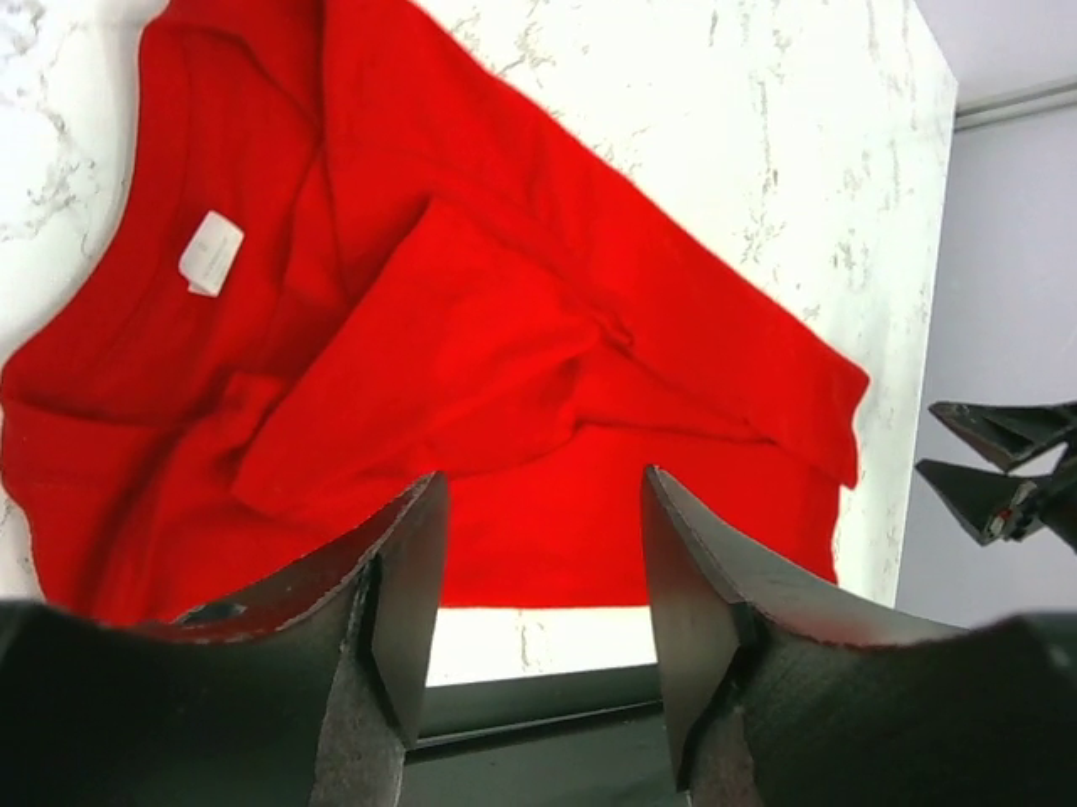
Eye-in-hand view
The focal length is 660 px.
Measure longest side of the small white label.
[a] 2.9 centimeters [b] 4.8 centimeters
a
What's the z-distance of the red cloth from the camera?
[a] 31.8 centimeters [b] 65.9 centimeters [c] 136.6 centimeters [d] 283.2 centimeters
a
